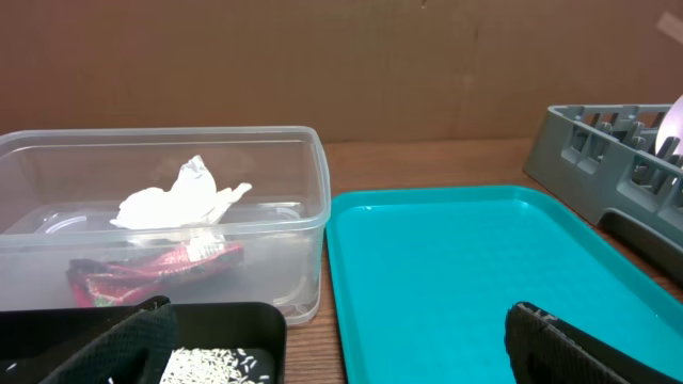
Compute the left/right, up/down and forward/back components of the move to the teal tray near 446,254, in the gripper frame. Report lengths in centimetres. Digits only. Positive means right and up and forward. 11.2, -15.1, 23.6
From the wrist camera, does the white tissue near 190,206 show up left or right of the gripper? left
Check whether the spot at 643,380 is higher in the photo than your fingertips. No
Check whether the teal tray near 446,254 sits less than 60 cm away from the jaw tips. Yes
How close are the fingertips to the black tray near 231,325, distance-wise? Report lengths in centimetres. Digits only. 19.0
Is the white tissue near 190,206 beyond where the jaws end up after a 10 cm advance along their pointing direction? Yes
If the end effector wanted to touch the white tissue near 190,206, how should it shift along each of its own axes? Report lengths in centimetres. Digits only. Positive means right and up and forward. -15.1, -9.1, 23.1
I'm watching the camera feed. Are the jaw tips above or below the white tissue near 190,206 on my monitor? Below
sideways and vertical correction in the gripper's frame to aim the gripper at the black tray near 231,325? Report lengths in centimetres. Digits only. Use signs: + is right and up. -8.2, -12.8
